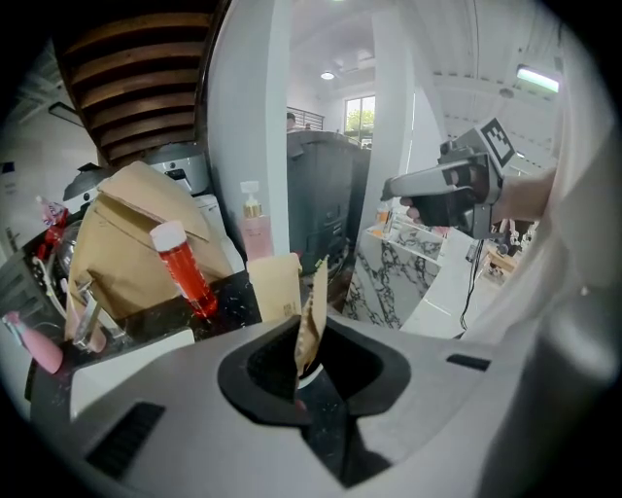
Tell me how far into the scene the spot at (x=301, y=231) sits, measured from the camera. Measure in m. Round it. Just the number.
1.0
farther from camera: the spot at (x=190, y=134) than the spot at (x=341, y=138)? (yes/no)
yes
Which is the more faraway one, the spot at (x=418, y=311) or the spot at (x=311, y=179)?
spot at (x=418, y=311)
